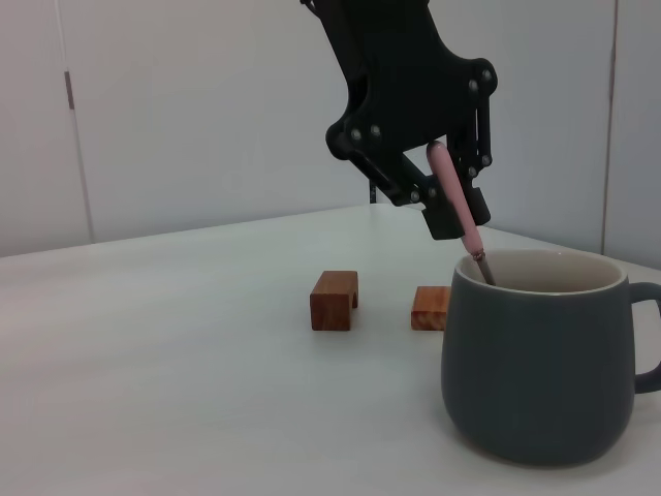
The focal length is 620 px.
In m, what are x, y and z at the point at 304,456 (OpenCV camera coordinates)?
(-0.016, 0.101, 0.308)

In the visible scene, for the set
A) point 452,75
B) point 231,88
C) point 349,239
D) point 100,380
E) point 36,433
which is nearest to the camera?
point 452,75

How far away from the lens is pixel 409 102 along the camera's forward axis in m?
0.294

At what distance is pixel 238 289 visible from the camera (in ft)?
1.874

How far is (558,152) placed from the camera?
0.657 meters

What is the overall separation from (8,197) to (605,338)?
69.2cm

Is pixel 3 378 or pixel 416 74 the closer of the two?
pixel 416 74

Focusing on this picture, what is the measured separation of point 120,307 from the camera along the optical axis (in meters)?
0.535

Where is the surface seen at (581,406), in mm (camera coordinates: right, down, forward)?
(106, 68, 274)

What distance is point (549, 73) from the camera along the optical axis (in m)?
0.648

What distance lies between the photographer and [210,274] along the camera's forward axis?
24.55 inches

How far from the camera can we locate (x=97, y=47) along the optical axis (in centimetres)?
74.0

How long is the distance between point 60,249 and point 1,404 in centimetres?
41.3

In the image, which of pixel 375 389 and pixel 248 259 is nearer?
pixel 375 389

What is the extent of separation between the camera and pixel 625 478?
0.282 metres

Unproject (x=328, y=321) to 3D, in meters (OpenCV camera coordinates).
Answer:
(-0.006, 0.054, 0.463)

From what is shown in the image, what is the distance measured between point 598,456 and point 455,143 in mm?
164

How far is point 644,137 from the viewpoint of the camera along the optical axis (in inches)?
22.53

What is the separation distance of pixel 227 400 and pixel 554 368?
0.615 ft

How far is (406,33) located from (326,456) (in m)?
0.203

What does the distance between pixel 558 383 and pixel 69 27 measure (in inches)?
26.78

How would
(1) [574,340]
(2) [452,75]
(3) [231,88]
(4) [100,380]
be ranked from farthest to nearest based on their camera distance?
(3) [231,88] > (4) [100,380] > (2) [452,75] > (1) [574,340]

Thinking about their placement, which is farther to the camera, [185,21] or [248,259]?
[185,21]
